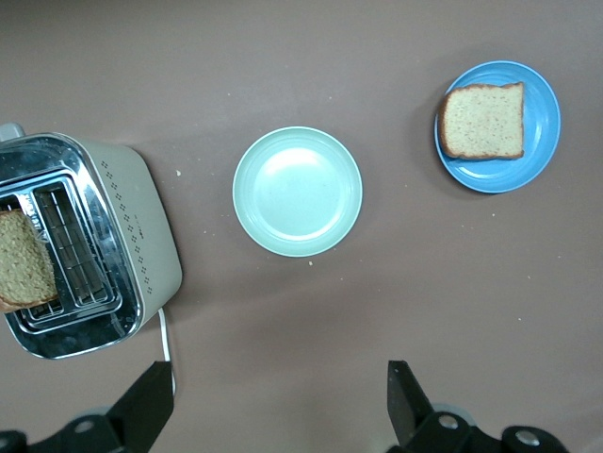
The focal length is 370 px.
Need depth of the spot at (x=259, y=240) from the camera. Around 22.6 in
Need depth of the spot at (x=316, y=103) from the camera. Around 22.3 in
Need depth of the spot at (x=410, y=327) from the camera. Around 24.6 in
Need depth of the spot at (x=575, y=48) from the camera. Around 22.4 in
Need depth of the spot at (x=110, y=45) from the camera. Around 21.3 in
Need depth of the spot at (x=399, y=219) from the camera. Around 23.5 in
